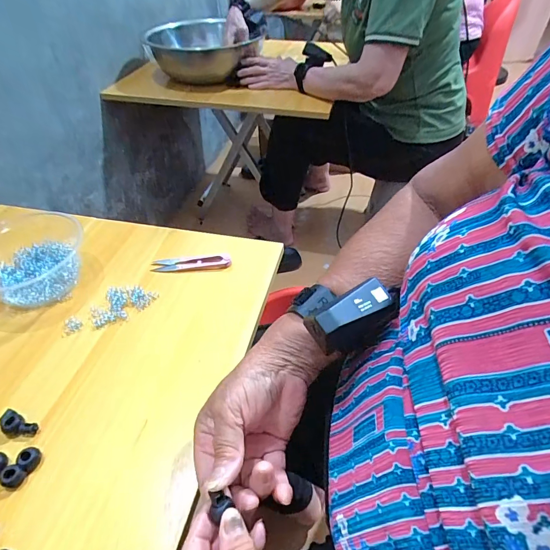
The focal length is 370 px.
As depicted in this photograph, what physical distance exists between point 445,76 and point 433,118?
88 mm

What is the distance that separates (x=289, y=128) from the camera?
4.016 ft

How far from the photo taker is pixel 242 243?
511 millimetres

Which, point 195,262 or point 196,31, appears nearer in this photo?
point 195,262

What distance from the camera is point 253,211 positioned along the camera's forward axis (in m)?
1.343

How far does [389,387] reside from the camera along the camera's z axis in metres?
0.253

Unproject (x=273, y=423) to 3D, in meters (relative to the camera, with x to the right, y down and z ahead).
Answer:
(-0.001, 0.125, 0.311)

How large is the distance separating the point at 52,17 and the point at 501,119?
84.9 centimetres

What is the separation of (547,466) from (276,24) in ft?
5.696

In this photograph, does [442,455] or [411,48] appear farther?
[411,48]

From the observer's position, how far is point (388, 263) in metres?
0.317

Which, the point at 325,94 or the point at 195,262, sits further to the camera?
the point at 325,94

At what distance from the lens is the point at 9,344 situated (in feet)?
1.327

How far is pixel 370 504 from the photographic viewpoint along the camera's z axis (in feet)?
0.750

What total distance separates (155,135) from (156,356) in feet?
3.652

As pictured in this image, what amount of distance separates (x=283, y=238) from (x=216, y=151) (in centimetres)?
58.9

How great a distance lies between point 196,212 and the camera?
4.322ft

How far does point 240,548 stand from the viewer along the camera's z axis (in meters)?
0.236

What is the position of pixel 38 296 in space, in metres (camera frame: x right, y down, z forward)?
(-0.283, 0.026, 0.441)

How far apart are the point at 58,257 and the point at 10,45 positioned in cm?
49.4

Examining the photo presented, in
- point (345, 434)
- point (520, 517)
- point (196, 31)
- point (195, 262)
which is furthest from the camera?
point (196, 31)

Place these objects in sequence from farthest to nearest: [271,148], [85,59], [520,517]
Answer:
[271,148], [85,59], [520,517]

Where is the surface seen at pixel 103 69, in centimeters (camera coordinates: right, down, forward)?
(-41.4, -49.6, 88.9)
